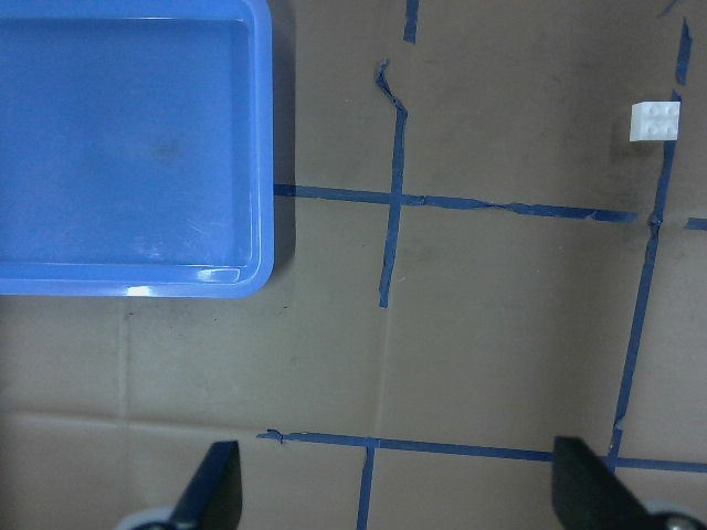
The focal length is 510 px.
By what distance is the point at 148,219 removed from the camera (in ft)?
1.55

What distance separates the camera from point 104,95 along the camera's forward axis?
0.46 metres

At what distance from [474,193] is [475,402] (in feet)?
0.66

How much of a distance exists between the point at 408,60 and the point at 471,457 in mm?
379

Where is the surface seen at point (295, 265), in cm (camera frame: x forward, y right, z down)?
(47.8, -5.6, 0.0)

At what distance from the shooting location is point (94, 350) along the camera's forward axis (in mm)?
496

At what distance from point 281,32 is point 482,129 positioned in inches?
7.65

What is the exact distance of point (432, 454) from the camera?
1.664 feet

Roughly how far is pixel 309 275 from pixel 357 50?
0.669 feet

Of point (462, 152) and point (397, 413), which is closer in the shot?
point (462, 152)

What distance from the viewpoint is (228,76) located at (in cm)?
45.2

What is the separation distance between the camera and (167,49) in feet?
1.47

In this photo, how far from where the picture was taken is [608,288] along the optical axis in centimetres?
47.7

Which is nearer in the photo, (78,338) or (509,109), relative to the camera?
(509,109)

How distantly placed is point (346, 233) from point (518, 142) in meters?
0.17

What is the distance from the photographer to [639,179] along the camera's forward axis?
46.0cm

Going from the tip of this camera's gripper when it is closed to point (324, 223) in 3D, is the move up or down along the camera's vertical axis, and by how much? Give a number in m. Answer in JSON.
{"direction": "up", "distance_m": 0.096}

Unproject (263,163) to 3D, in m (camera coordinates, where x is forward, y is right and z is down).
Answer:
(0.432, -0.078, -0.085)

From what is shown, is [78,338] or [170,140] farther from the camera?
[78,338]

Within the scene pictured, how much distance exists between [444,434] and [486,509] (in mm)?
93

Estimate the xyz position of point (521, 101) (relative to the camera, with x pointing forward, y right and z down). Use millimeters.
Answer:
(450, 145, -144)

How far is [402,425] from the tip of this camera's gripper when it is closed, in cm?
35.9

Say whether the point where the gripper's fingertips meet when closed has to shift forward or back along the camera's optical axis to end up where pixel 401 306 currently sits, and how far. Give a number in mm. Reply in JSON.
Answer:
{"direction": "forward", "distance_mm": 322}

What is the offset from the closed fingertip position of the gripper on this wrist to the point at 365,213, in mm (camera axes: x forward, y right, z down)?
(308, -3, -105)

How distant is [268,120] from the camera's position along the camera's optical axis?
42.6 cm
